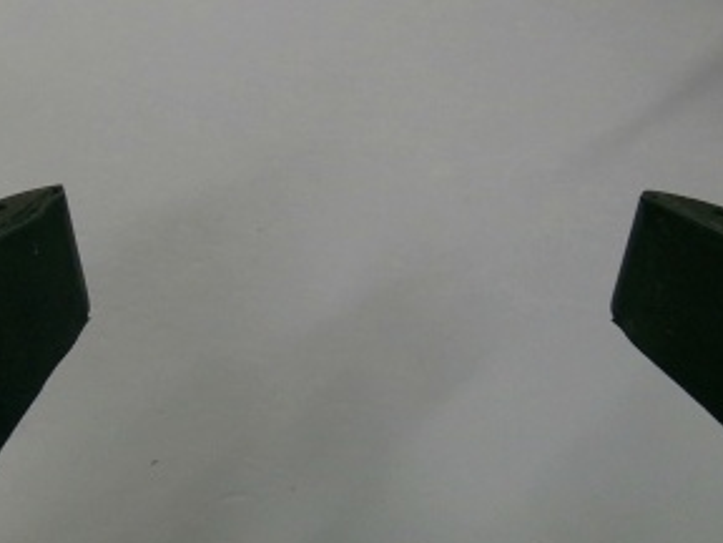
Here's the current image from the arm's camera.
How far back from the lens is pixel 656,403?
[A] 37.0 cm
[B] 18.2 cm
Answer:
B
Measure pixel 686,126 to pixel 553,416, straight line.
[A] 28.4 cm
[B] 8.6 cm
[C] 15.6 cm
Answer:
C
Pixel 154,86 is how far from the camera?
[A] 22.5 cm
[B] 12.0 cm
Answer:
A
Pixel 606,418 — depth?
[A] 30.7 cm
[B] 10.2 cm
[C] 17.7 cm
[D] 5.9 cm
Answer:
C
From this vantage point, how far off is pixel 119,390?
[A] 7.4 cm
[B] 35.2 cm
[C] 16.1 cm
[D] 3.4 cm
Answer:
C
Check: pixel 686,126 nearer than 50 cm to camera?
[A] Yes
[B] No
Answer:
A
